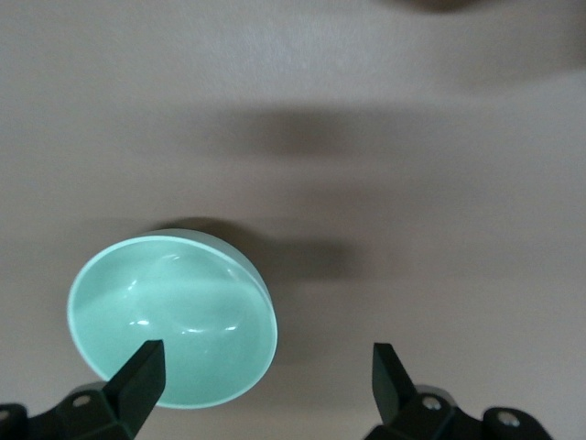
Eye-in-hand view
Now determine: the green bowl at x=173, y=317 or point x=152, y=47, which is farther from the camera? the green bowl at x=173, y=317
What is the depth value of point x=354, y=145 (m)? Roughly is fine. 0.24m
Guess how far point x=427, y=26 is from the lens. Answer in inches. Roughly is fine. 8in
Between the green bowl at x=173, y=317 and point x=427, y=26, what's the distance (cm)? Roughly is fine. 27cm
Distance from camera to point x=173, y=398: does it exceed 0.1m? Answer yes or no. yes
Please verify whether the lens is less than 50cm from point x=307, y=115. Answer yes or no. yes
